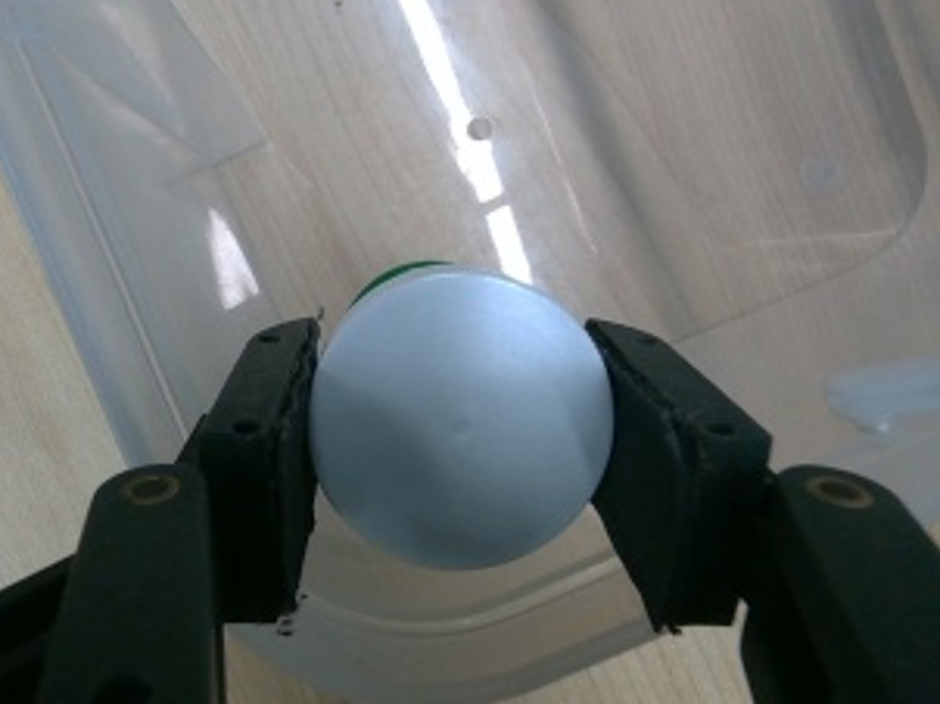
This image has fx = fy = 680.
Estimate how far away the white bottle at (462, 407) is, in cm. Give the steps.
True span ≈ 3.6 cm
Edge pixels: (462, 269), (462, 568)
Span in the image = 568 - 269 = 299 px
Distance from the camera = focal length · true span / span in the image = 680 · 3.6 / 299 = 8.2 cm
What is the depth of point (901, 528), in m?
0.061
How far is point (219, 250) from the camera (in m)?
0.177
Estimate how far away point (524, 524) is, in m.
0.080
